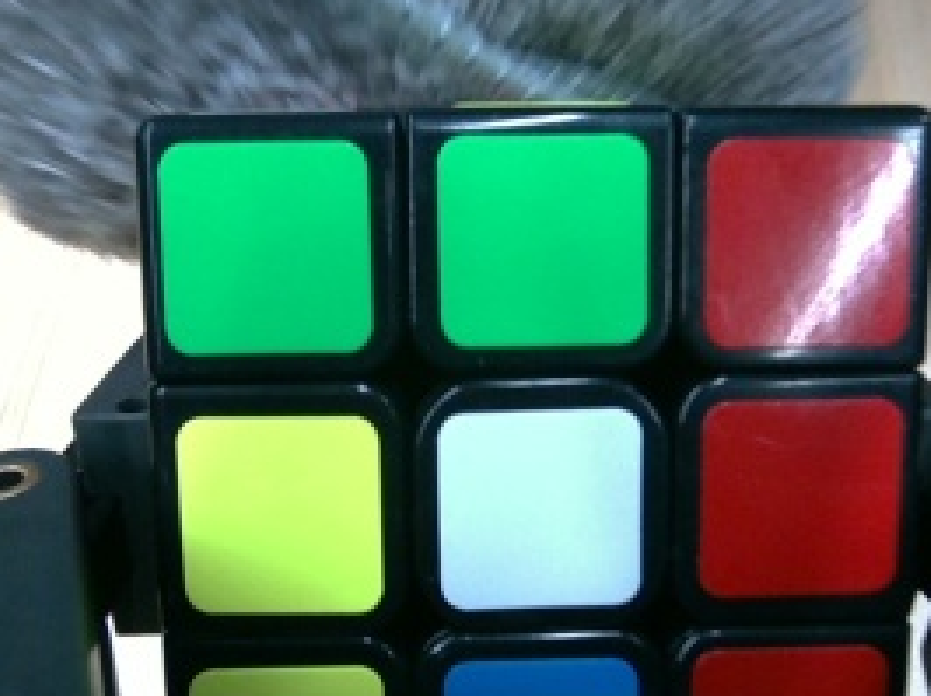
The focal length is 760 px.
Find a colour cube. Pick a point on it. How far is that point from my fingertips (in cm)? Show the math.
Where the fingertips would meet: at (502, 363), depth ≈ 11.2 cm
Colour cube: at (533, 327), depth ≈ 6.8 cm
Ahead = object depth − fingertip depth = 6.8 − 11.2 = -4.4 cm
Right of the fingertips ≈ -0.1 cm
Down from the fingertips ≈ -0.4 cm
Total distance = √(ahead² + right² + down²) = √((-4.4)² + (-0.1)² + (-0.4)²) = 4.4 cm
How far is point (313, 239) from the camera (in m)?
0.07
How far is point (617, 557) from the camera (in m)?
0.07
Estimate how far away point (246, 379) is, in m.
0.07
